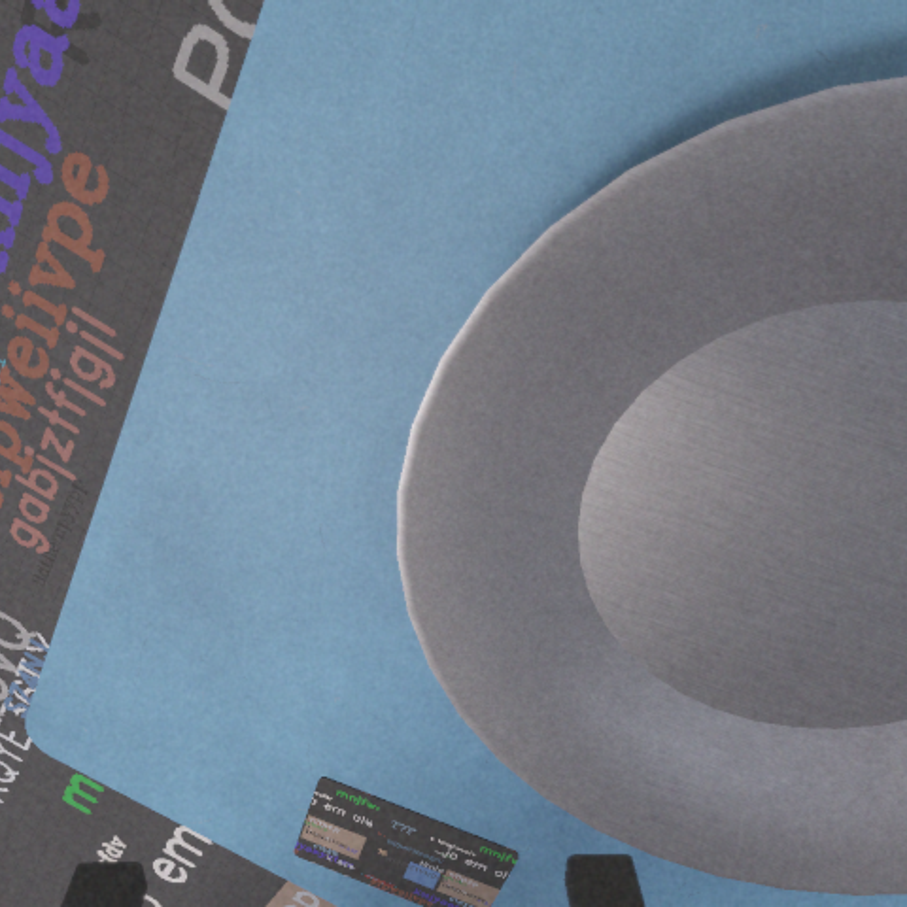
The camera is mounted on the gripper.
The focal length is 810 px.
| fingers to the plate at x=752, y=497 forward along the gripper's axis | 0.112 m |
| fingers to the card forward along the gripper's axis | 0.133 m |
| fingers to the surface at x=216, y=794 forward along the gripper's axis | 0.152 m |
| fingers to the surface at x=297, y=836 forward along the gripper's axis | 0.144 m |
